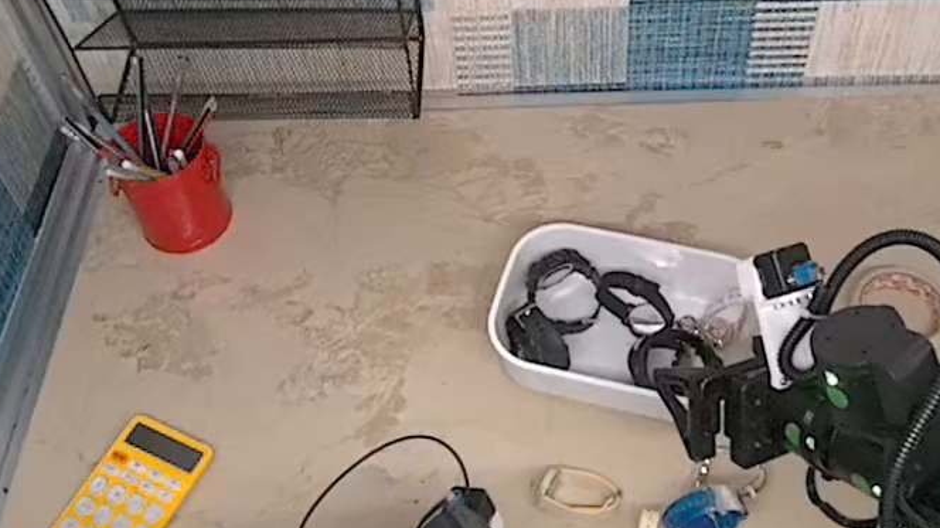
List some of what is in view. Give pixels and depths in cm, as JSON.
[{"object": "black chunky digital watch", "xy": [532, 337], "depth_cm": 96.2}, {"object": "black rugged watch thin strap", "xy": [564, 286], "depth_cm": 106.8}, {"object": "blue transparent watch", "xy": [698, 520], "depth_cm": 85.4}, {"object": "red pen cup", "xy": [187, 210], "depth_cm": 110.3}, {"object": "pens in cup", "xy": [140, 150], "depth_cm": 106.8}]
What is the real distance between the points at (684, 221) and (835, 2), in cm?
30.5
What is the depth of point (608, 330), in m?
1.028
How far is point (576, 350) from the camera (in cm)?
101.0
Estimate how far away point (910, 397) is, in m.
0.611
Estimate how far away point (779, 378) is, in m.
0.721
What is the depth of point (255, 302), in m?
1.067
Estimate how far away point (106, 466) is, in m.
0.939
